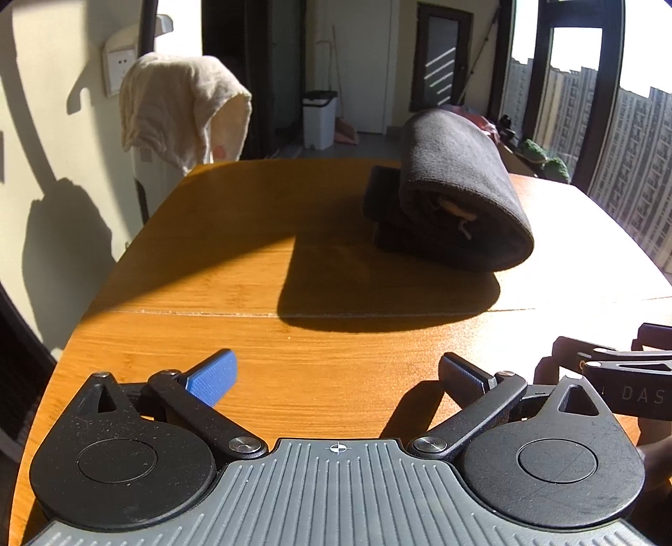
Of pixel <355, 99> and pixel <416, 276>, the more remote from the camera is pixel <355, 99>.
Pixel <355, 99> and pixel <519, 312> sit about 2.419 m from each other.
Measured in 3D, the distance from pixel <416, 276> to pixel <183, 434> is 0.176 m.
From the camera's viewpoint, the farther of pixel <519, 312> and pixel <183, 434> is pixel <519, 312>.
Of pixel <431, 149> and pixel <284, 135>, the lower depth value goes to pixel <431, 149>.
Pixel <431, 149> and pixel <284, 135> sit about 2.036 m from each other.
